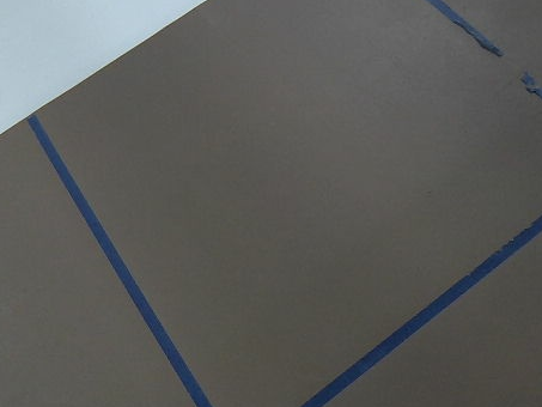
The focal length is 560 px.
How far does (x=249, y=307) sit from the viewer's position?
46.9 centimetres

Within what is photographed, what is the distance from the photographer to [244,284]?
18.77 inches

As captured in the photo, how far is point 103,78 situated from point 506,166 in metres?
0.409

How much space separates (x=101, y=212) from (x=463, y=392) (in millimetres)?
351

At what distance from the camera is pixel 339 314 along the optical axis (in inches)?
17.85

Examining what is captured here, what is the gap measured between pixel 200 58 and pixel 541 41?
1.104 feet

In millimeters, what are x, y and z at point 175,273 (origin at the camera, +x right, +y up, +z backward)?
(-83, -61, -491)

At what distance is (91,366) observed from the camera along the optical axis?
47.1cm

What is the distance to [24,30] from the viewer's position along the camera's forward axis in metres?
0.770

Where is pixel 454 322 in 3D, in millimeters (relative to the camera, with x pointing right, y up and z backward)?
(145, -94, -435)

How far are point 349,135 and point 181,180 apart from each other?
16.3cm

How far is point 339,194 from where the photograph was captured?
1.623 feet

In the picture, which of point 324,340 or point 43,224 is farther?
point 43,224

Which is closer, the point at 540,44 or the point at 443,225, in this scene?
the point at 443,225

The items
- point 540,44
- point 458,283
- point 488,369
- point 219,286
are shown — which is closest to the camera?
point 488,369

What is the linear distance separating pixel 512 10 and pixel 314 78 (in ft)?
0.683

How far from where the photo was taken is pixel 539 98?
0.498m

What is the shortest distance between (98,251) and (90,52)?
1.113 feet

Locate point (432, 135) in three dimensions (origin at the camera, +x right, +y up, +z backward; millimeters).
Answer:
(147, 62, -501)

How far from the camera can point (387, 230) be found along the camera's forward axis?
47.4 centimetres

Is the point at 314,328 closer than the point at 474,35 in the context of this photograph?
Yes

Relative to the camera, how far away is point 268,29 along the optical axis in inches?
22.82

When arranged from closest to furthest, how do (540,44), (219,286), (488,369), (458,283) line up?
(488,369), (458,283), (219,286), (540,44)
